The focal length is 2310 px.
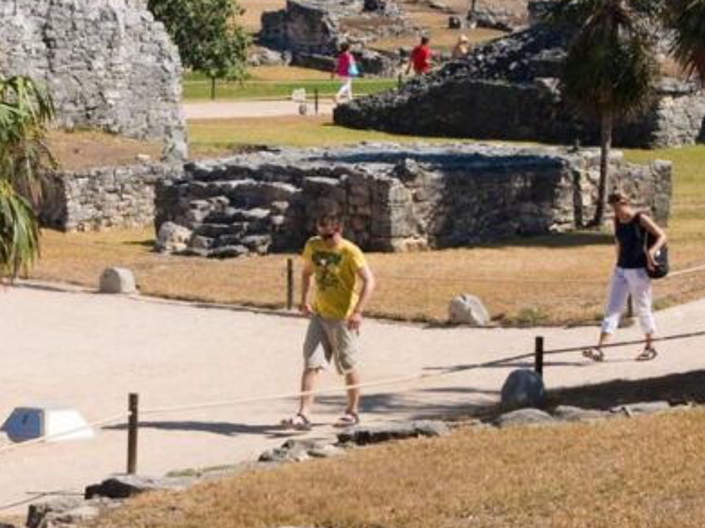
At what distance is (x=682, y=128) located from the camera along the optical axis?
4417cm

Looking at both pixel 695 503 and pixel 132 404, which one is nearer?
pixel 695 503

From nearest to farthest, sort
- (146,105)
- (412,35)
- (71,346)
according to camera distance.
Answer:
(71,346), (146,105), (412,35)

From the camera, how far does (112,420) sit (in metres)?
19.5

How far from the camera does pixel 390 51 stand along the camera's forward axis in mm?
65037

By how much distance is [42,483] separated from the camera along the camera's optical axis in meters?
17.2

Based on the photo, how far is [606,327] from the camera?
21650 millimetres

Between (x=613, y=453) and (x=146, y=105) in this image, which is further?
(x=146, y=105)

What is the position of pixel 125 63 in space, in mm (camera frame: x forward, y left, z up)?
(41377, 4081, 3596)

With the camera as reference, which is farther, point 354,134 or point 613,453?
point 354,134

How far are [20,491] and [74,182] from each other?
1754 cm

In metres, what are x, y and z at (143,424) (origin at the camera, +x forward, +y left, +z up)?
(19.13, 1.73, -1.33)

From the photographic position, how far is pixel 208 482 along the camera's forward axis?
15012 mm

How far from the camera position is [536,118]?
4532 cm

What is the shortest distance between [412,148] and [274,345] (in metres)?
12.0

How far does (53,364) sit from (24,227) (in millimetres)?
3916

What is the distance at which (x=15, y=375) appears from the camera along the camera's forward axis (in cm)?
2215

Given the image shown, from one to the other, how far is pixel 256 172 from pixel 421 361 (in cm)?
924

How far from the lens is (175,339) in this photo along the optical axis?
24035 mm

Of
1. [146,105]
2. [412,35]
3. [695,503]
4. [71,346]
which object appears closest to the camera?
[695,503]

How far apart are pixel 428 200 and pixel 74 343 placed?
8.01 m

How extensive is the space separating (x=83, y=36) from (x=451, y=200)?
40.3 feet

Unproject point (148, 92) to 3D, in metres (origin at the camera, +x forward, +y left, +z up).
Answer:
(41.58, 3.67, 3.09)
